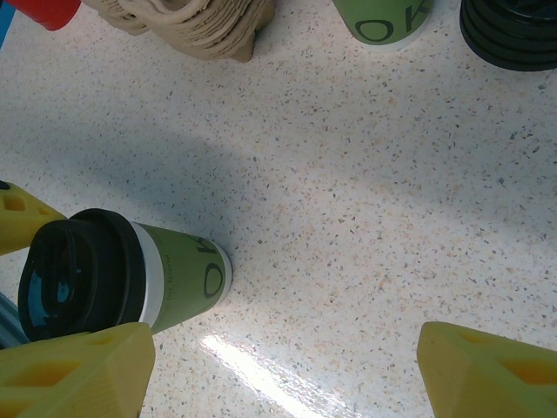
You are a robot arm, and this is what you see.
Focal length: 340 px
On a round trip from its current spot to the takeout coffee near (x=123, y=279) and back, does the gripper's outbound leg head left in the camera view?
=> yes
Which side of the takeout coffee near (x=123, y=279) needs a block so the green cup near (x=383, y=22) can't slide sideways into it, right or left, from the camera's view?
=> right
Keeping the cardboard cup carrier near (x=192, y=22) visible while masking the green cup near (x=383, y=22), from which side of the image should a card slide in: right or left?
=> right
